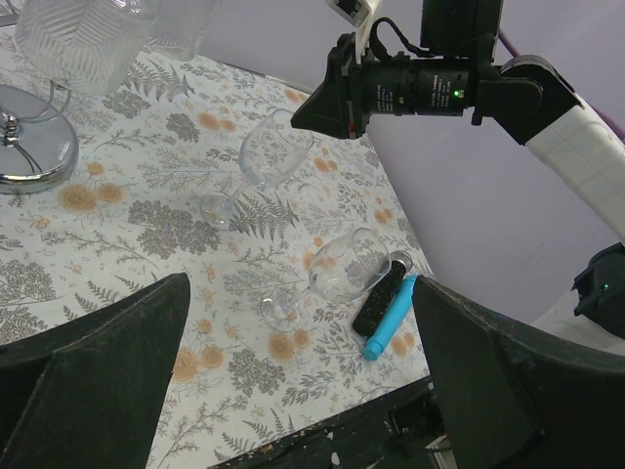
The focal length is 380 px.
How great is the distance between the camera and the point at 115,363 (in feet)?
0.302

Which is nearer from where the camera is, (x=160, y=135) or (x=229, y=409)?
(x=229, y=409)

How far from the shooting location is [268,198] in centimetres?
67.6

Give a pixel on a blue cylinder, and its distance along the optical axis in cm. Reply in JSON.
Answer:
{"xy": [389, 318], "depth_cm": 67.4}

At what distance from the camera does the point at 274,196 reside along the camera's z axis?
2.266 ft

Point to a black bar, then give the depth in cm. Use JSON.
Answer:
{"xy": [377, 298], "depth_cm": 68.0}

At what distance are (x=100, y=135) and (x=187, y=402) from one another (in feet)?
1.232

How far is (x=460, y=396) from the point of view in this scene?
10.6 cm

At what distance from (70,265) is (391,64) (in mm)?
405

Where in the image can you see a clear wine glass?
[273, 152]

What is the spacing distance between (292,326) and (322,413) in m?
0.127

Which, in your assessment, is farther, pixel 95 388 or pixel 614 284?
pixel 614 284

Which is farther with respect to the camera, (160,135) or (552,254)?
(552,254)

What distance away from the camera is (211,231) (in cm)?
56.7

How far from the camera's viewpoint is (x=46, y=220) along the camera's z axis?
1.415 ft

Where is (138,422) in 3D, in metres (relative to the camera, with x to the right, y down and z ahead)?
(-0.046, 0.051, 0.105)

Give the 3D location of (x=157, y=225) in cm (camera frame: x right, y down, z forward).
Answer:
(-19.9, -1.7, 51.6)

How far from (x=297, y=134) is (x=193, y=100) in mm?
281

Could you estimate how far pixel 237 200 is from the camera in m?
0.630

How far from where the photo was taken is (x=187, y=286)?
0.495ft
